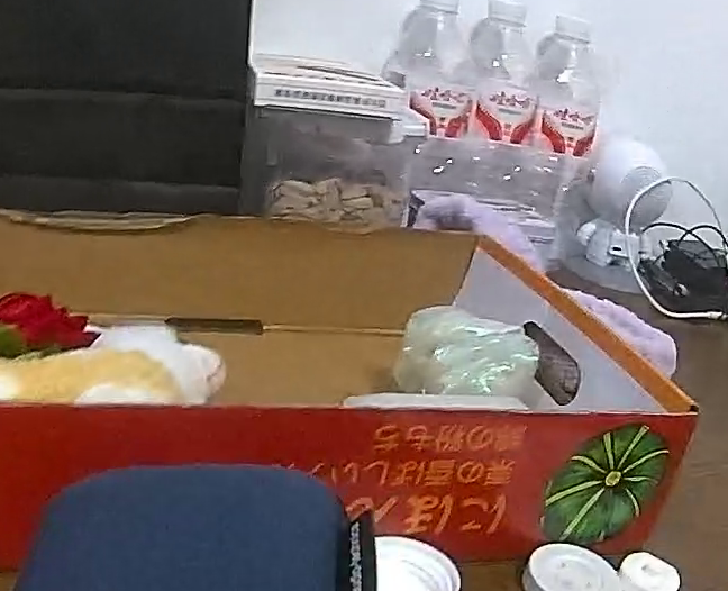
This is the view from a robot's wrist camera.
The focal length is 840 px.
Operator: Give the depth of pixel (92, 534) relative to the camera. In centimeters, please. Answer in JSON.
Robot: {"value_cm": 12.9}
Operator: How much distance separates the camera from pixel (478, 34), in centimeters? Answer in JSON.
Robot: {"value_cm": 69.4}
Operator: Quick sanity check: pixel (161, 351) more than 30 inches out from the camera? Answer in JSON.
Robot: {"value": false}
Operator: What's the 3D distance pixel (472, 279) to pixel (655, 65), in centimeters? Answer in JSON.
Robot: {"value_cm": 39.5}
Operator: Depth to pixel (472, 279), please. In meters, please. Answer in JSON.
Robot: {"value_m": 0.519}
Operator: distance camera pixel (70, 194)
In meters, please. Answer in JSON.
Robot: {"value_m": 0.550}
